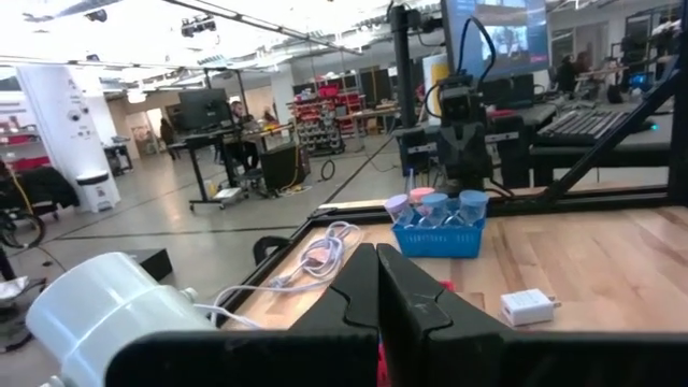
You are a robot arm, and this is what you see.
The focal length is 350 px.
Weighing the surface at (87, 52) against the surface at (655, 29) for camera distance, the nearer is the surface at (655, 29).
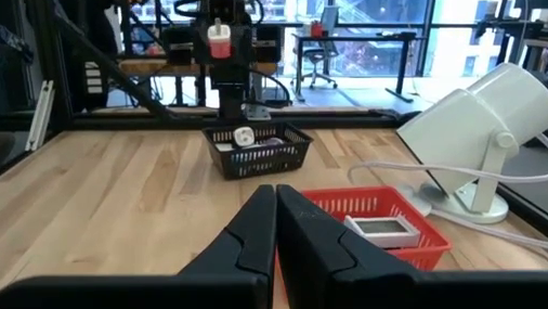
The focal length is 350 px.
Weighing the surface at (369, 147) against the surface at (312, 272) for camera distance, the nearer is the surface at (312, 272).
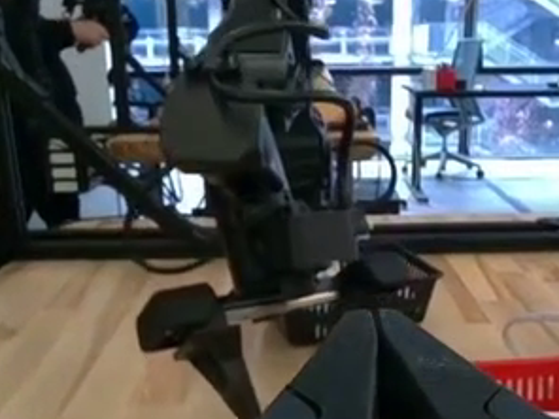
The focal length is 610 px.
Weighing the surface at (507, 159) against the surface at (176, 404) for camera distance, the nearer is the surface at (176, 404).
